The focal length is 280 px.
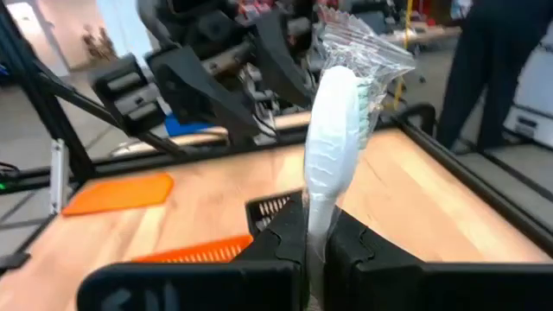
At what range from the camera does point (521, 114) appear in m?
2.013

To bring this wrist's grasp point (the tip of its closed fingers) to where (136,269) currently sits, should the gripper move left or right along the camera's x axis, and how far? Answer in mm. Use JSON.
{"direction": "left", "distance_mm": 28}

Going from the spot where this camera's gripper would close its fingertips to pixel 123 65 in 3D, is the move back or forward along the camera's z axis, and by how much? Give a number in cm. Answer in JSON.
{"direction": "forward", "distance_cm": 7.9}

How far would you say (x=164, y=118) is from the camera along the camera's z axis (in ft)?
0.757

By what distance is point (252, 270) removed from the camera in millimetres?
34

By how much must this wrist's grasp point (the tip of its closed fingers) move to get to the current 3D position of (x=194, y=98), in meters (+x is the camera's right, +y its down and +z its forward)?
(-0.071, -0.061, 0.096)

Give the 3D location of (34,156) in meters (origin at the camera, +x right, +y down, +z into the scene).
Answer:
(-2.507, -0.004, 2.846)

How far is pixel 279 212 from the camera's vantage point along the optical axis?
3.39 inches

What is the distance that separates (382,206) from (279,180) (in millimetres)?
189

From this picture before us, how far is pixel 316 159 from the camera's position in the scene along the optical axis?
7.6cm

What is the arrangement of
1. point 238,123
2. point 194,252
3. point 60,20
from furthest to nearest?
1. point 60,20
2. point 194,252
3. point 238,123

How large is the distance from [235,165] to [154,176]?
17.8 centimetres

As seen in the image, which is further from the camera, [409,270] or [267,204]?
[267,204]

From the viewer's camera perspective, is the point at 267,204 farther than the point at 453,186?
No

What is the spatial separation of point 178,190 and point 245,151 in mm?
171

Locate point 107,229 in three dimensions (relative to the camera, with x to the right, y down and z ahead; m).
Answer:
(-0.288, 0.122, 0.470)

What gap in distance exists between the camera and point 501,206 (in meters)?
0.372

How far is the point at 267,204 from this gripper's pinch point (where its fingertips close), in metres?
0.295

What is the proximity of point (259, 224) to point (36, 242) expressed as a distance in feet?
1.287

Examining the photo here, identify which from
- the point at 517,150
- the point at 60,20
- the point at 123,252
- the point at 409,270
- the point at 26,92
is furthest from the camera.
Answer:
the point at 60,20

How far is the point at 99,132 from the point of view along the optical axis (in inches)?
126.86

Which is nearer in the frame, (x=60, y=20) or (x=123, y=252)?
(x=123, y=252)

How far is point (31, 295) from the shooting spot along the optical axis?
373 mm

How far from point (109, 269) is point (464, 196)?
49.1 centimetres

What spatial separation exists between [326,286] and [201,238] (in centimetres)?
37.4

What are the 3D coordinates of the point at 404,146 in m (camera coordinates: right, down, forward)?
(0.258, -0.022, 0.565)

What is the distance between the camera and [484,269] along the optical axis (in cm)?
3.4
